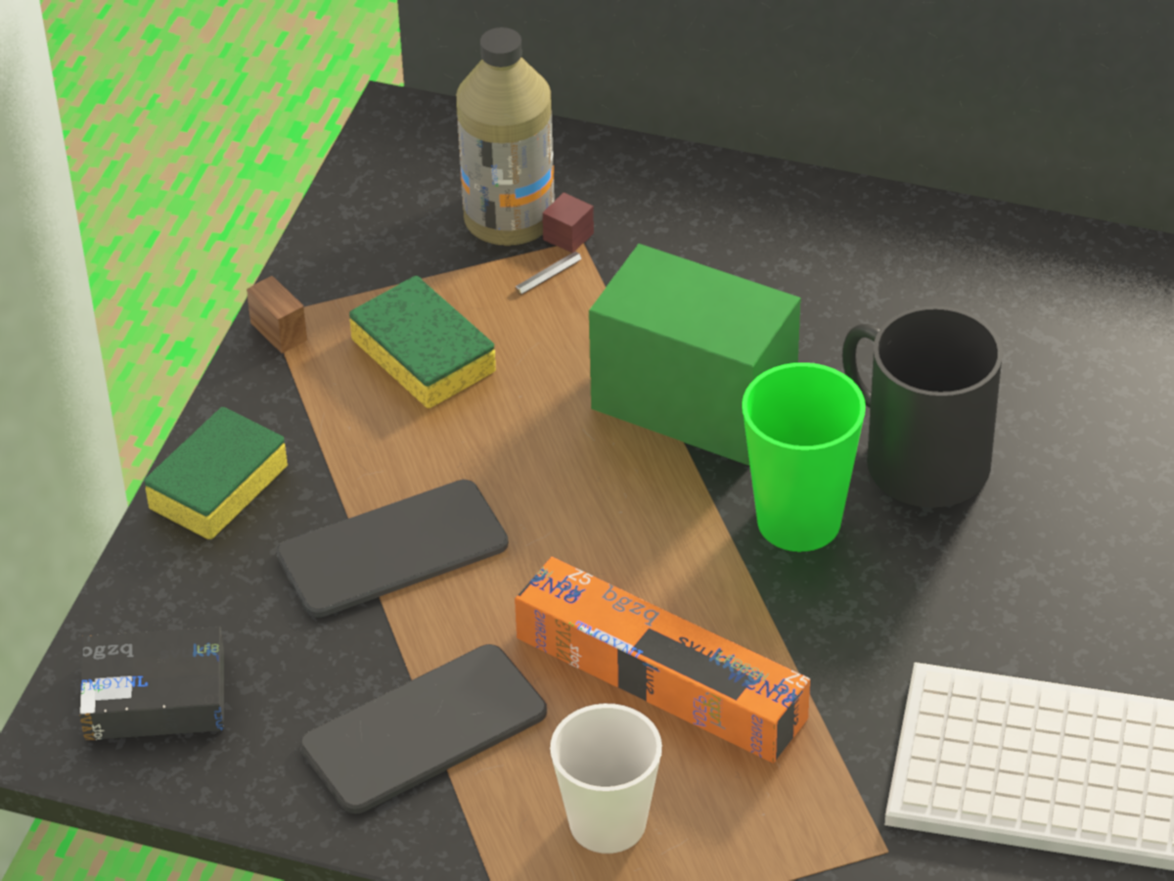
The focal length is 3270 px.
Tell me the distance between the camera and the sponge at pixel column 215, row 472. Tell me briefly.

Around 228 cm.

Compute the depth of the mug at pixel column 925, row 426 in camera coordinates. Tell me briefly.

Approximately 223 cm.

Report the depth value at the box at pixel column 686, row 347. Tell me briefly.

Somewhere near 227 cm.

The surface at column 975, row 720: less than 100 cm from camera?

no

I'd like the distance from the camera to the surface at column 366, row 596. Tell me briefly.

Depth: 223 cm.

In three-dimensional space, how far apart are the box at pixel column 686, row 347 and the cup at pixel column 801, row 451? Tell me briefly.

Around 14 cm.

